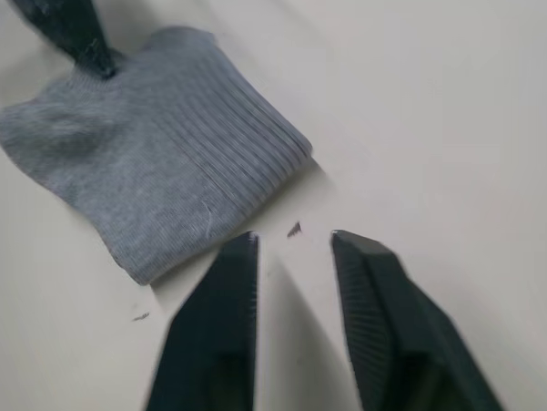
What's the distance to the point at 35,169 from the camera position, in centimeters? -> Around 14.2cm.
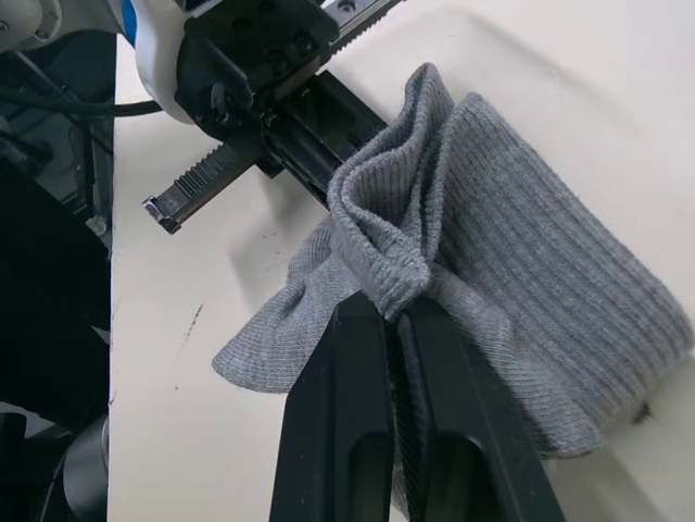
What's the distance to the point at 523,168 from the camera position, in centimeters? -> Around 10.1cm.
